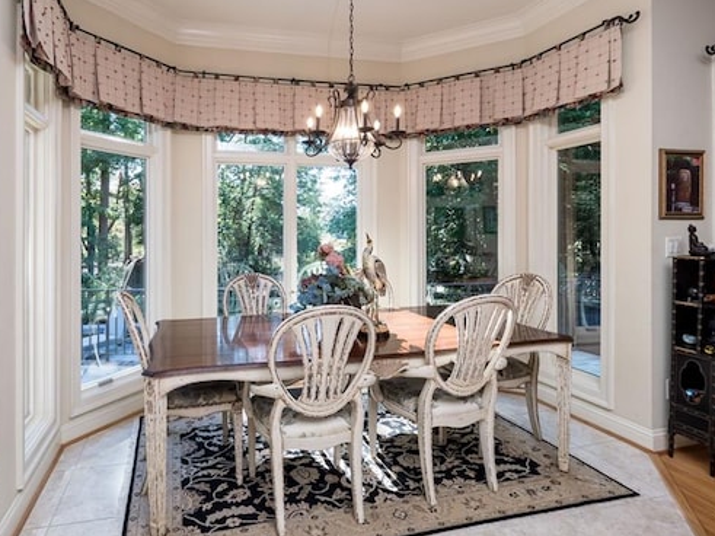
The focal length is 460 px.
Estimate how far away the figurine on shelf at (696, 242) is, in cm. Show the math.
Edge pixels: (688, 224), (706, 255)
Real span ≈ 21.9 cm
Span in the image = √((706 - 688)² + (255 - 224)²) = 36 px
Distance from the camera = focal length · real span / span in the image = 460 · 21.9 / 36 = 279.8 cm
